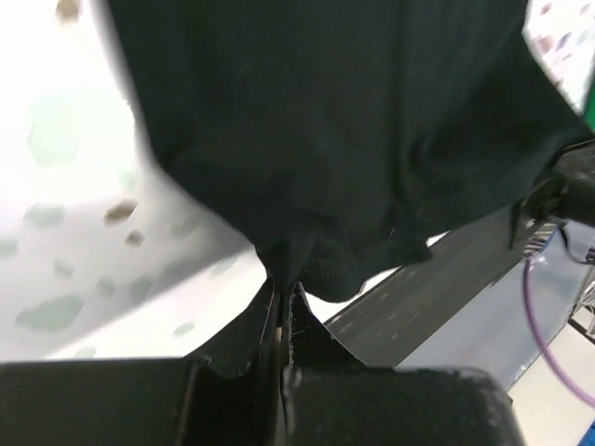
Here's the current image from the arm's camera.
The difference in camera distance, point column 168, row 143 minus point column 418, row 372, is 4 in.
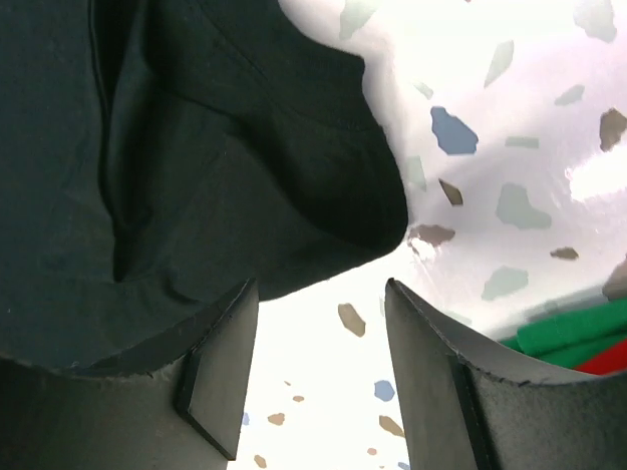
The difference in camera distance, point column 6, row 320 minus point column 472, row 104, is 10 in.
